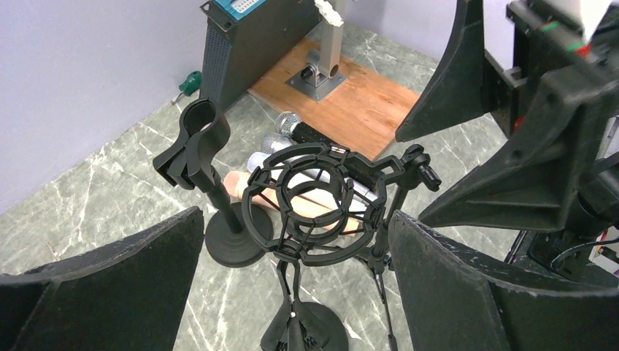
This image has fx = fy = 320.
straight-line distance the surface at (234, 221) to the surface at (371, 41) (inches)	22.9
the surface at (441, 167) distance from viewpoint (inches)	22.5
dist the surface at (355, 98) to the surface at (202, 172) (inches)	17.1
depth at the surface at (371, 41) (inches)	31.0
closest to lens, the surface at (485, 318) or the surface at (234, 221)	surface at (485, 318)
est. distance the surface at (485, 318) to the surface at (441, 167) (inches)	21.5
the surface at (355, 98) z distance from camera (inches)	26.0
